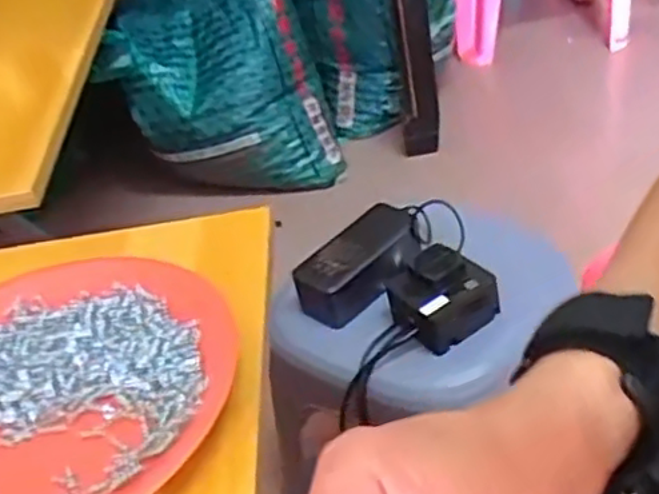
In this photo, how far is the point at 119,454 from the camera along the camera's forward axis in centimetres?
37.7

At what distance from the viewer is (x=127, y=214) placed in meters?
1.521

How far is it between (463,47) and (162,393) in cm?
142.2

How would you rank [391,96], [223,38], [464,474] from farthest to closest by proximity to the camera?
1. [391,96]
2. [223,38]
3. [464,474]

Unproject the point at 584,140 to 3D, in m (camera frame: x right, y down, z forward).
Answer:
(0.640, -0.266, 1.840)

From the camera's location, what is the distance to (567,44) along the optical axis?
1.799 m

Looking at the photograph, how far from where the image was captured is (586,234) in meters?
1.847

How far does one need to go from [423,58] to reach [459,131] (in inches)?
13.01

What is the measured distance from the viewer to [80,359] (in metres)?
0.422

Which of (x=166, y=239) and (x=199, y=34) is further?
(x=199, y=34)

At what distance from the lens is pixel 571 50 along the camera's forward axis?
1797mm

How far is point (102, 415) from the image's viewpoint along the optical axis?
0.398 m

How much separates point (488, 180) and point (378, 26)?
20.47 inches

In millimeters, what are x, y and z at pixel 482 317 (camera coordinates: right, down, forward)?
(138, 63, 664)

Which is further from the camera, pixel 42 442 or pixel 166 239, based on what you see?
pixel 166 239

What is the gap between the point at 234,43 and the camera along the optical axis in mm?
1358

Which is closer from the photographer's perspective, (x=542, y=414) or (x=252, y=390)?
(x=542, y=414)

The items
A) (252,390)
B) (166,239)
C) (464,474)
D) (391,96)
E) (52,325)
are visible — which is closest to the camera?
(464,474)

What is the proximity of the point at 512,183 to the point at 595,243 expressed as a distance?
0.926 feet

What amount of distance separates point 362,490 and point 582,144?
177.0 centimetres

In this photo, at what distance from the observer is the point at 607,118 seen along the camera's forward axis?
184.9 centimetres

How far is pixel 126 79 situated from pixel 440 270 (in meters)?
0.852

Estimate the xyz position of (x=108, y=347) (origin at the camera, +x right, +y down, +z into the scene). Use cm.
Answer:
(-11.6, 5.5, 42.5)
